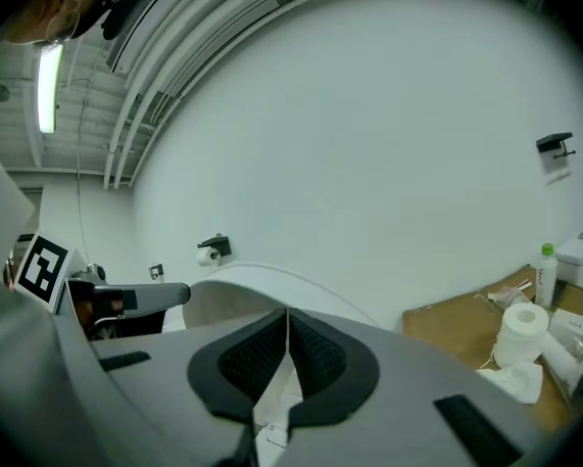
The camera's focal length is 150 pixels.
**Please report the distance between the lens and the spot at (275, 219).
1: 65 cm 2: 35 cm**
1

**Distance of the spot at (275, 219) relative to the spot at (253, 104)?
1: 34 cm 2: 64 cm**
2

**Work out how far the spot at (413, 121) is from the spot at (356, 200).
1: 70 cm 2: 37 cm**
2

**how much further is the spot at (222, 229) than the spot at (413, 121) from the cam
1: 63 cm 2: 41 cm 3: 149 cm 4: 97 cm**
2

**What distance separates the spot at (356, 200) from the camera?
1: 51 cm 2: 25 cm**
1

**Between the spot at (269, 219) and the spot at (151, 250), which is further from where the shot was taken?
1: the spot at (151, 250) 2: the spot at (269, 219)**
1

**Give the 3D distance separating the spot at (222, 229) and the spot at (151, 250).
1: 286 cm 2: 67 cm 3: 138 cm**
3

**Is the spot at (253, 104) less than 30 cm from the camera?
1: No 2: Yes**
1

